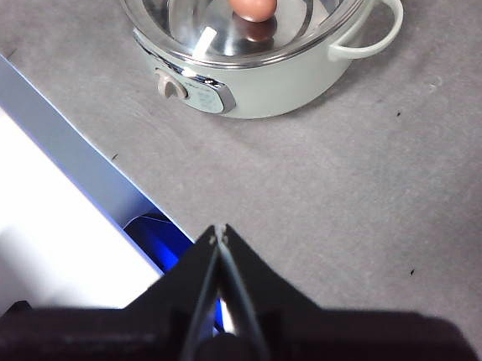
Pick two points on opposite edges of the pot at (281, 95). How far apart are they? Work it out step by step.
True size ≈ 22.6 cm
Edges: (136, 40), (392, 40)
Size in pixels = 392 - 136 = 256 px
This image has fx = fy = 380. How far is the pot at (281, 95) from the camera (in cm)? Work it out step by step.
Depth = focal length * true size / size in pixels = 380 * 22.6 / 256 = 33.5 cm
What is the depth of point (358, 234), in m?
0.393
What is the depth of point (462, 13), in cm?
43.3
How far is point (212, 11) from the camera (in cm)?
45.8
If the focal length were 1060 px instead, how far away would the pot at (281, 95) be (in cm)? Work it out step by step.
Depth = focal length * true size / size in pixels = 1060 * 22.6 / 256 = 93.6 cm
